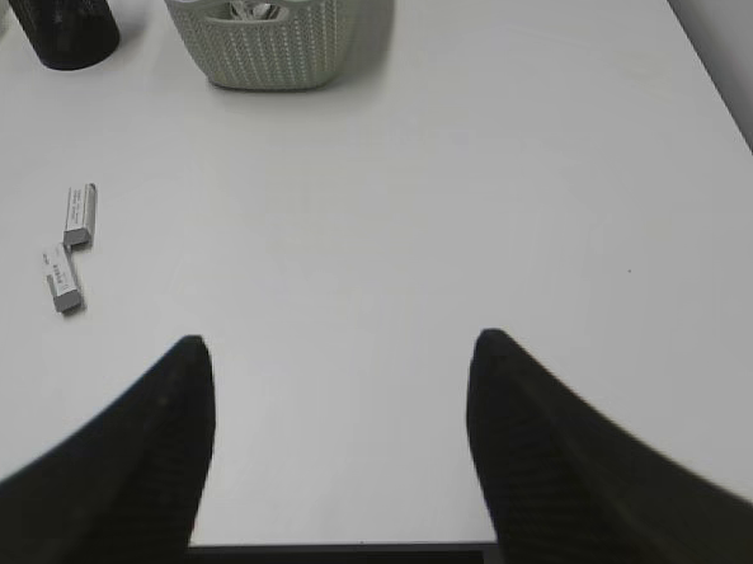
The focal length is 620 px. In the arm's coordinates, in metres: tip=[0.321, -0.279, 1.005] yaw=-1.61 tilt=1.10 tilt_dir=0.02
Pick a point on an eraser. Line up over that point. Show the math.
Eraser: at (80, 224)
Where the gripper would land: below the picture
Gap right in the picture ≈ -0.202 m
Gap up in the picture ≈ 0.238 m
Picture right, in the arm's axes = (cos(yaw), sin(yaw)) = (cos(-1.61), sin(-1.61)) = (-0.039, -0.999)
Picture up, in the arm's axes = (-sin(yaw), cos(yaw)) = (0.999, -0.039)
Move = gap right × picture right + gap up × picture up = -0.202 × (-0.039, -0.999) + 0.238 × (0.999, -0.039) = (0.246, 0.193) m
Goal = tip + move = (0.321, -0.279) + (0.246, 0.193) = (0.567, -0.086) m
Distance to move = √(0.246² + 0.193²) = 0.313 m
Lined up to begin with (within 0.02 m)? 0.313 ≥ 0.02, so no
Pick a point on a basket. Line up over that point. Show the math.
Basket: at (293, 51)
Where the gripper would land: below the picture
Gap right in the picture ≈ -0.050 m
Gap up in the picture ≈ 0.373 m
Picture right, in the arm's axes = (cos(yaw), sin(yaw)) = (cos(-1.61), sin(-1.61)) = (-0.039, -0.999)
Picture up, in the arm's axes = (-sin(yaw), cos(yaw)) = (0.999, -0.039)
Move = gap right × picture right + gap up × picture up = -0.050 × (-0.039, -0.999) + 0.373 × (0.999, -0.039) = (0.375, 0.035) m
Goal = tip + move = (0.321, -0.279) + (0.375, 0.035) = (0.696, -0.244) m
Distance to move = √(0.375² + 0.035²) = 0.377 m
Lined up to begin with (within 0.02 m)? 0.377 ≥ 0.02, so no
